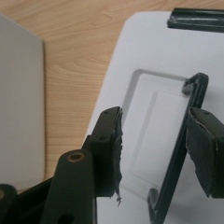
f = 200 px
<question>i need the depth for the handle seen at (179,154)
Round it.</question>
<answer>0.13 metres from the camera.</answer>
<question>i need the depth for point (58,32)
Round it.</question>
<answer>0.31 metres from the camera.</answer>
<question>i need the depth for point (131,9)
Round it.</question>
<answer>0.25 metres from the camera.</answer>
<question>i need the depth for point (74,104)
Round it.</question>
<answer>0.27 metres from the camera.</answer>
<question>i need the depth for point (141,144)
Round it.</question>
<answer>0.18 metres from the camera.</answer>
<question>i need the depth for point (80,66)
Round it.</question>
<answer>0.28 metres from the camera.</answer>
